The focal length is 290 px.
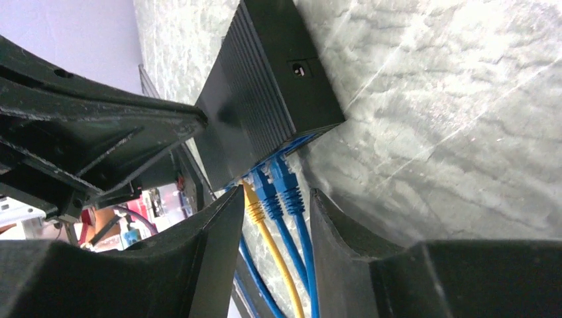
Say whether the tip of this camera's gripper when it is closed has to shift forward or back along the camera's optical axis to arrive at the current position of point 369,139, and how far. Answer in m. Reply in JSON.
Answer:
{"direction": "back", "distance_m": 0.027}

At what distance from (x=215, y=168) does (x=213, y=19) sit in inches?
4.77

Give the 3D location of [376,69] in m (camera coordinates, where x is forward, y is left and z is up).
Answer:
(0.110, -0.035, 0.034)

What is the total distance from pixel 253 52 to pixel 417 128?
0.255 feet

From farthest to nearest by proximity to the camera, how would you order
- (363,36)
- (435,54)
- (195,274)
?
(363,36), (435,54), (195,274)

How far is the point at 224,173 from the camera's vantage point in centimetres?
20.1

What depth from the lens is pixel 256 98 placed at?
5.42 inches

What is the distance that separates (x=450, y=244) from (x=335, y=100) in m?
0.10

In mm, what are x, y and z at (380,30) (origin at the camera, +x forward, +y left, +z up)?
(105, -35, 47)

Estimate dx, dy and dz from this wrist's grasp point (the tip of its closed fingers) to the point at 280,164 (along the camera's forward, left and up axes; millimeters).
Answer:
(9, -3, 15)

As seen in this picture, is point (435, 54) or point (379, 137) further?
point (379, 137)

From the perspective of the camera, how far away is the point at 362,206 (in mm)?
134

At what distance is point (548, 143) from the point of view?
72 mm

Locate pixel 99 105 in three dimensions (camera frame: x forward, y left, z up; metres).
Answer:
(0.159, 0.105, 0.029)

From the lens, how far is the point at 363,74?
11.6cm

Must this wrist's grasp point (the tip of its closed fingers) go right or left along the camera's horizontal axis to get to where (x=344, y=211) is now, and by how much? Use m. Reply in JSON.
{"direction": "right", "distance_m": 0.036}

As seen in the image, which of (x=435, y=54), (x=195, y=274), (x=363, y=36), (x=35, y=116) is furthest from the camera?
(x=35, y=116)

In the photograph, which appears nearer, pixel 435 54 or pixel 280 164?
pixel 435 54

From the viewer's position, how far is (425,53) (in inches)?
3.65

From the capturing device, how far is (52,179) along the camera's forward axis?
0.18m

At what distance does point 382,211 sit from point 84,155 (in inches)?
6.94

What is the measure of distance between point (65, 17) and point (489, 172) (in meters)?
0.67

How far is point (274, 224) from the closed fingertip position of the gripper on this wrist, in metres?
0.08

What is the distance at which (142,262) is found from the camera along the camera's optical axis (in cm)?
4.5

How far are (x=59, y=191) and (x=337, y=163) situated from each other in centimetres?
17.1

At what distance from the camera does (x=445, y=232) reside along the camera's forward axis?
0.333ft

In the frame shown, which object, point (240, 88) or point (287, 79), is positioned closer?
point (287, 79)
